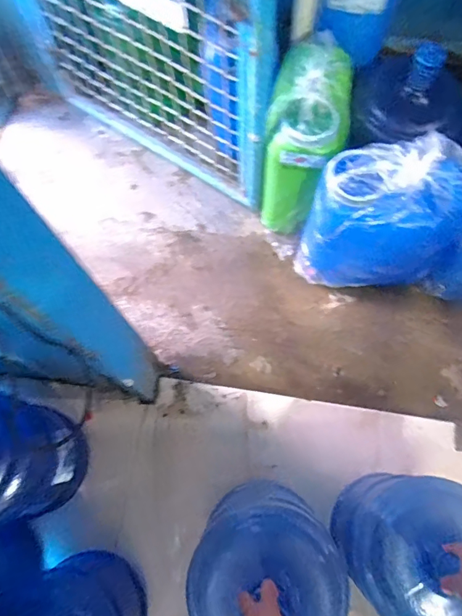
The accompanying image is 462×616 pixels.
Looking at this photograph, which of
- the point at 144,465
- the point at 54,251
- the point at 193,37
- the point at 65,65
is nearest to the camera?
the point at 54,251

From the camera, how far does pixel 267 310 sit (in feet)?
4.30

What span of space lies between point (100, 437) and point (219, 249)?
0.63 m

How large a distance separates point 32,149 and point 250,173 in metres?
0.85

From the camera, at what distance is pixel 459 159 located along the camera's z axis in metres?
0.94

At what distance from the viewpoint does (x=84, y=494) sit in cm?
113.3

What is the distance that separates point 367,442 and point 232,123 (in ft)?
2.87

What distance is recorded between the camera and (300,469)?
1153mm

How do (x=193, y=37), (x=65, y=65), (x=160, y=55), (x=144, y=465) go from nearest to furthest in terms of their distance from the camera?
(x=193, y=37), (x=160, y=55), (x=144, y=465), (x=65, y=65)

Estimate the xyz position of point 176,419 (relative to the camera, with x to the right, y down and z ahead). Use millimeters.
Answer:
(-145, 298, 1199)

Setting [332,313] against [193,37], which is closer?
[193,37]

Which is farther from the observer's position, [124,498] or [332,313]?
[332,313]

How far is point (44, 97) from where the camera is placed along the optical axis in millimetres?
1574

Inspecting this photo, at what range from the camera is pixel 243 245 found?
4.508ft

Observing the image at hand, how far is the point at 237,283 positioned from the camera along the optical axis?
4.415 feet

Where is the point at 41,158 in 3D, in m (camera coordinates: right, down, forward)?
(-0.652, -0.512, 1.597)

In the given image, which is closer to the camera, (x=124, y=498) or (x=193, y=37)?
(x=193, y=37)

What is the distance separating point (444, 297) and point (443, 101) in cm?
49.5

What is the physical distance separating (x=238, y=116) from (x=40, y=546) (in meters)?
1.11

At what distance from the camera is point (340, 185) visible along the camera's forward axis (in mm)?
955

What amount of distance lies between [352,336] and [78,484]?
0.81m

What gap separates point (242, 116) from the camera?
1.05 metres

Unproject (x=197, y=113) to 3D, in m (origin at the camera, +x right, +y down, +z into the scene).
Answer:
(-0.083, -0.482, 1.161)
